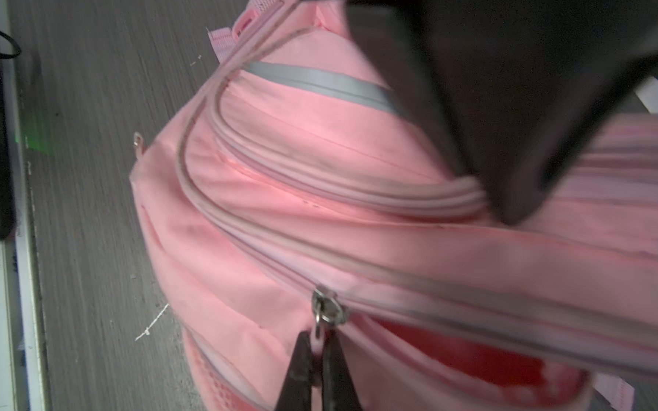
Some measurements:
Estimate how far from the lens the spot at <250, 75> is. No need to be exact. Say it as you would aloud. one hundred thirty-four millimetres
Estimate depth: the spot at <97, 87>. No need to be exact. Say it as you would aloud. two hundred forty-nine millimetres
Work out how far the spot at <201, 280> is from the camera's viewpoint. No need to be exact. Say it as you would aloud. one hundred fifteen millimetres
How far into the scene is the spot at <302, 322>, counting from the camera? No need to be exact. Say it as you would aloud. one hundred five millimetres
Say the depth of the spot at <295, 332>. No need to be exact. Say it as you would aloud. one hundred six millimetres
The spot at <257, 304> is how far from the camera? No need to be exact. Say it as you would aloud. one hundred ten millimetres
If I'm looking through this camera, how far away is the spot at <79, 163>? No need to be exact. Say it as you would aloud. two hundred twenty-eight millimetres
